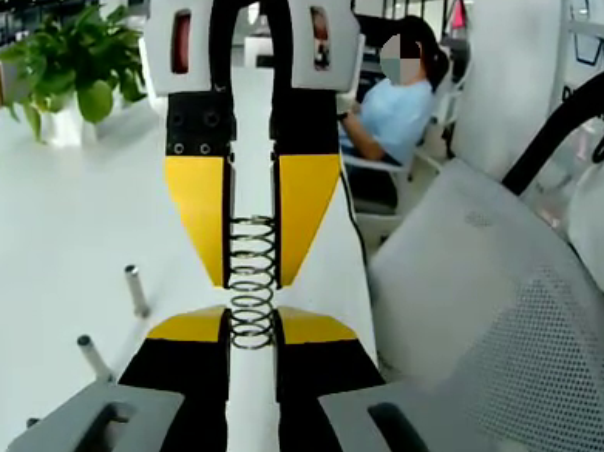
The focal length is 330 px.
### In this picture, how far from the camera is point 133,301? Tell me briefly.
About 26.6 cm from the camera.

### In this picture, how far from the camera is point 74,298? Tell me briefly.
About 26.9 cm from the camera.

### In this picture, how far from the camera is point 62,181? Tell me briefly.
About 43.9 cm from the camera.

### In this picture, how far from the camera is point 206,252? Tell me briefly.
About 10.9 cm from the camera.

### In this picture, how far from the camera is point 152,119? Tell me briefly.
About 74.3 cm from the camera.

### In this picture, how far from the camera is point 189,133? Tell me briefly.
About 9.9 cm from the camera.

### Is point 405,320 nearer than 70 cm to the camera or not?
yes

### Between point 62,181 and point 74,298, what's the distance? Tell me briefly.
About 28.3 cm, straight-line.

